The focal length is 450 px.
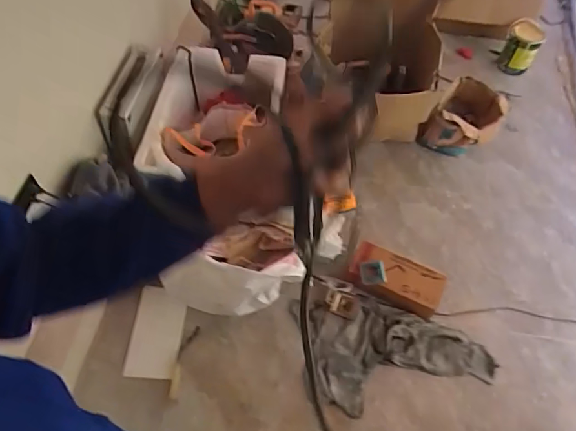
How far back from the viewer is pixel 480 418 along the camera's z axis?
1.494 meters

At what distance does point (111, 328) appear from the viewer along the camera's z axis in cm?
153.3

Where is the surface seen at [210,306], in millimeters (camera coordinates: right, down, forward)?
(-251, 292, 1437)

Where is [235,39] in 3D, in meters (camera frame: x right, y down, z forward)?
(-0.305, -1.020, 2.583)

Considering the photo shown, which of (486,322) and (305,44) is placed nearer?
(486,322)

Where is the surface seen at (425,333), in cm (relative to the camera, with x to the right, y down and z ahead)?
(50.7, 43.5, 164.7)

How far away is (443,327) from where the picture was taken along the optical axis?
1669 millimetres

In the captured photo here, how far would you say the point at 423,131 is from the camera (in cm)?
214.4

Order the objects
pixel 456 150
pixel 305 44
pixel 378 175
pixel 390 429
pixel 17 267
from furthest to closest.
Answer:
pixel 305 44, pixel 456 150, pixel 378 175, pixel 390 429, pixel 17 267

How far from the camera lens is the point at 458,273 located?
1.777m

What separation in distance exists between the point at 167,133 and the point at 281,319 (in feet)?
2.781

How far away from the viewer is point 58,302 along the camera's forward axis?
405 mm

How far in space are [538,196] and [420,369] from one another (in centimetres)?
98.0

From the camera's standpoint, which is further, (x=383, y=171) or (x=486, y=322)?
(x=383, y=171)

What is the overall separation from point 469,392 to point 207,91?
1738mm

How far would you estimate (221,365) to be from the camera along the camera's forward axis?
5.112 feet

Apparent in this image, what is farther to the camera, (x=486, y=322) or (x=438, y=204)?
(x=438, y=204)

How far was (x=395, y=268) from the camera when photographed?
1688mm

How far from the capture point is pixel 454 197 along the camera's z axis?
6.821 feet

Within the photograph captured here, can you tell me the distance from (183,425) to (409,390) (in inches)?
30.70

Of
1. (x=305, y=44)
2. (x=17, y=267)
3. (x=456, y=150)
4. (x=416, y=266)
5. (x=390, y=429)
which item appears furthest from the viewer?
(x=305, y=44)

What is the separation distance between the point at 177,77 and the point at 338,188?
1917mm

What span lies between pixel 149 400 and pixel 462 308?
1.193 m
